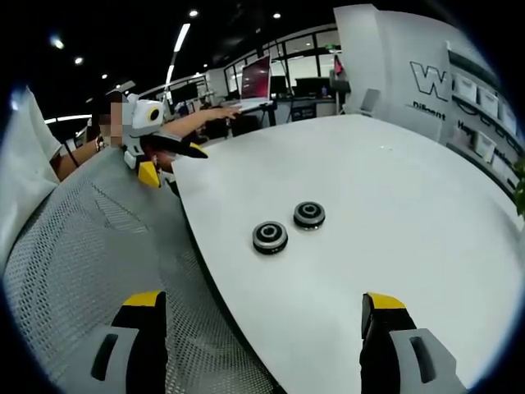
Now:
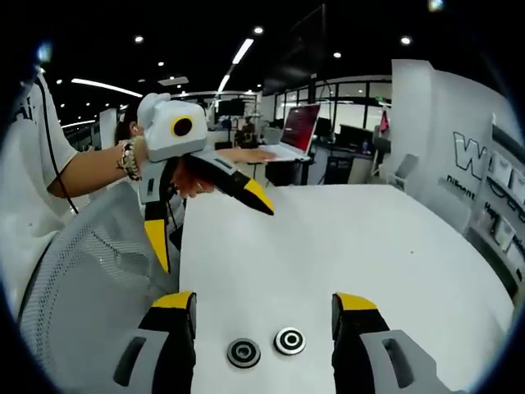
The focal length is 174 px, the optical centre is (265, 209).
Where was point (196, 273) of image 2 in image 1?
[201, 200]
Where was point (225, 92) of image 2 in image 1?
[174, 82]
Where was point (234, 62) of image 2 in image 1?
[175, 50]
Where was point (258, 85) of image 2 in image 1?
[205, 65]
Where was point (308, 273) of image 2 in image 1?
[301, 172]
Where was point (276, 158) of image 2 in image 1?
[242, 108]
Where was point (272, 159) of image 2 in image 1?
[238, 110]
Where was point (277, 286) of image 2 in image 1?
[278, 185]
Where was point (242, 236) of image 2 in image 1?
[232, 166]
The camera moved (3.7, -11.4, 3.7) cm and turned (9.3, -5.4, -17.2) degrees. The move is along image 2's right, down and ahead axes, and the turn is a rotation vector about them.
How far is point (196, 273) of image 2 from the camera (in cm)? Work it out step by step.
Match in image 1: (201, 200)
Lens distortion: too large to triangulate
Estimated depth ≈ 28.7 cm
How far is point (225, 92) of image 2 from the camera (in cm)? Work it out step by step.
Match in image 1: (174, 82)
Lens distortion: too large to triangulate
Estimated depth ≈ 400.4 cm
